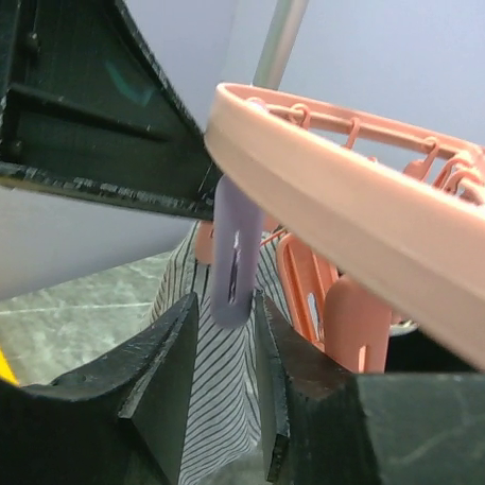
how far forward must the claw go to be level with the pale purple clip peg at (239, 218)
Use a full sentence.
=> Along the gripper's pointing direction, the pale purple clip peg at (239, 218) lies ahead of the fingertips by 1.1 centimeters.
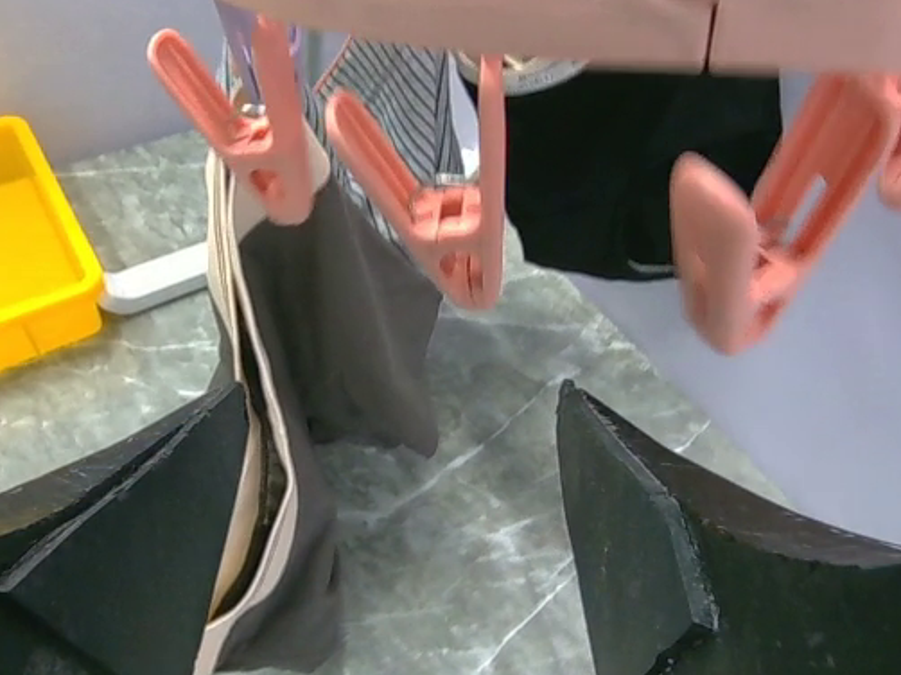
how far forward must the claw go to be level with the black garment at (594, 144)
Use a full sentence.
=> Along the gripper's pointing direction, the black garment at (594, 144) lies ahead of the fingertips by 29.3 centimeters.
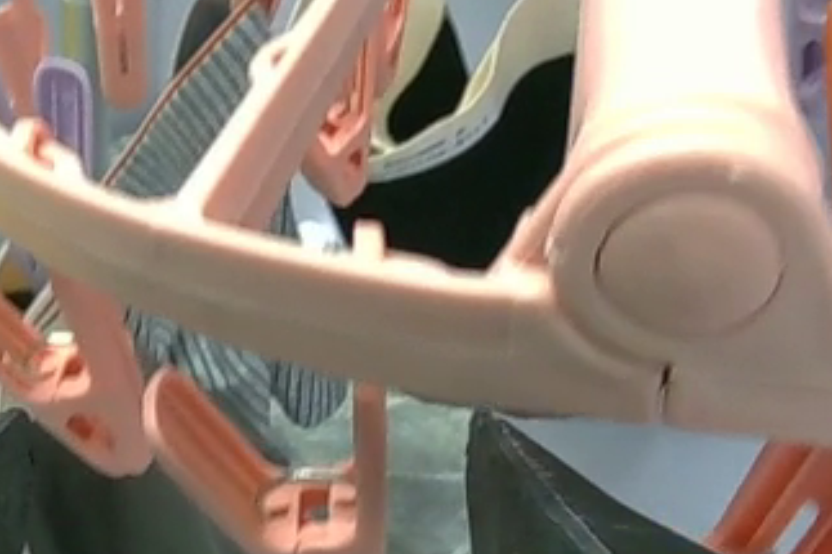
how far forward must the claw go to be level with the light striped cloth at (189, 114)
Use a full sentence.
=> Along the gripper's pointing direction, the light striped cloth at (189, 114) lies ahead of the fingertips by 21.9 centimeters.
